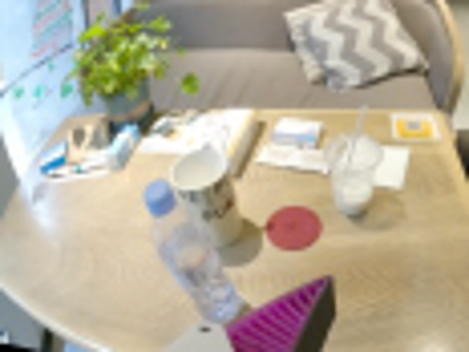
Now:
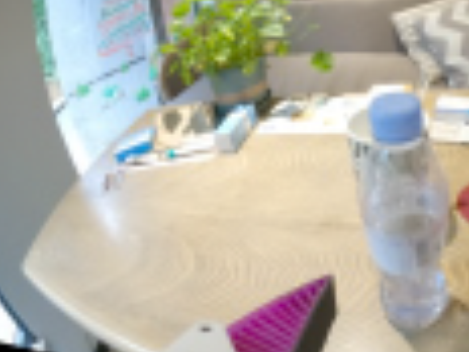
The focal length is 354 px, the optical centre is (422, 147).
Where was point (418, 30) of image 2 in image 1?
[305, 30]
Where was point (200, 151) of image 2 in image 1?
[97, 167]
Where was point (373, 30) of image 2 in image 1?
[268, 27]
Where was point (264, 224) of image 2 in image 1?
[134, 236]
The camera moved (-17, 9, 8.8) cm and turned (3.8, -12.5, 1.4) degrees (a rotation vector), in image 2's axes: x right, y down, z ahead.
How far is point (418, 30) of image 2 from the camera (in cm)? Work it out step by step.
In image 1: (305, 30)
Lens distortion: too large to triangulate
Depth ≈ 139.2 cm
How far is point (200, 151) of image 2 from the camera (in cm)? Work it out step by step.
In image 1: (97, 167)
Lens distortion: too large to triangulate
Depth ≈ 56.5 cm
